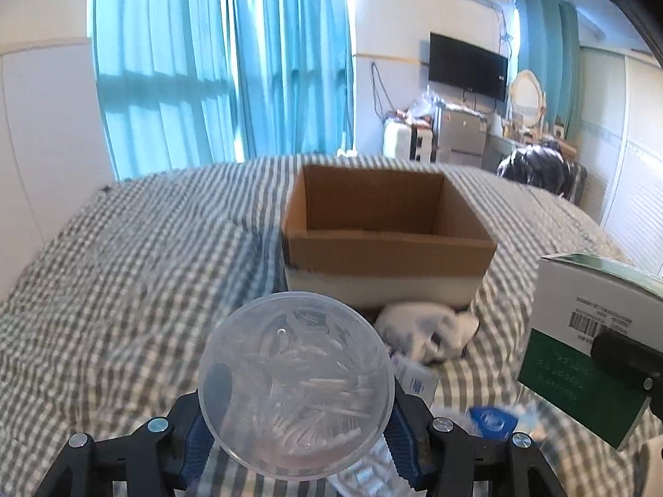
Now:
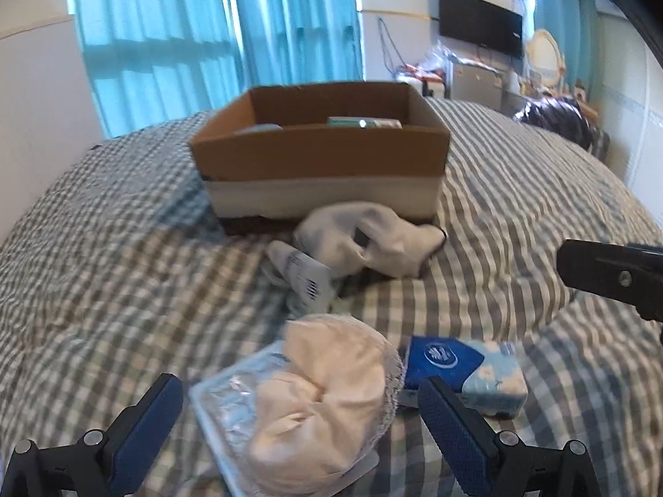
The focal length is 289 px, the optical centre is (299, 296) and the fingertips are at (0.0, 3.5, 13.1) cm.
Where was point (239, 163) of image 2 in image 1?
[326, 263]
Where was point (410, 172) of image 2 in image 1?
[461, 274]
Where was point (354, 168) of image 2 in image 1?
[422, 273]
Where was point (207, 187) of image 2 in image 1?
[286, 272]
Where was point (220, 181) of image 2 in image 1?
[306, 272]
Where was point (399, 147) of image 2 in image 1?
[457, 257]
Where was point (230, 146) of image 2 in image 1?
[322, 245]
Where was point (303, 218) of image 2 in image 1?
[380, 311]
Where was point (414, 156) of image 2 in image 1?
[467, 263]
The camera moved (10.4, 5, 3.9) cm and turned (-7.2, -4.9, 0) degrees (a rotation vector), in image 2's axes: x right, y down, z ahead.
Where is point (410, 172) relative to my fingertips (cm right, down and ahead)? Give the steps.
Match in image 1: (461, 274)
Lens distortion: too large to triangulate
Depth by eye ≈ 21.1 cm
Right of the camera ≈ 9.2 cm
Down from the camera ≈ -10.2 cm
From the fingertips = (right, down, depth) - fingertips = (9.2, -10.2, 21.1) - (0.0, 3.5, 13.1) = (9.2, -13.7, 8.0) cm
Would the fingertips close on that exact spot? no
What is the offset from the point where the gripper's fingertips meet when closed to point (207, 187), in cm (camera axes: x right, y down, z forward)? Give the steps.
Match in image 1: (286, 272)
Lens distortion: too large to triangulate
Depth by eye ≈ 25.1 cm
Right of the camera ≈ -8.7 cm
Down from the camera ≈ -10.3 cm
From the fingertips = (right, down, depth) - fingertips = (-8.7, -10.3, 25.1) - (0.0, 3.5, 13.1) = (-8.7, -13.8, 12.0) cm
Would the fingertips close on that exact spot? no
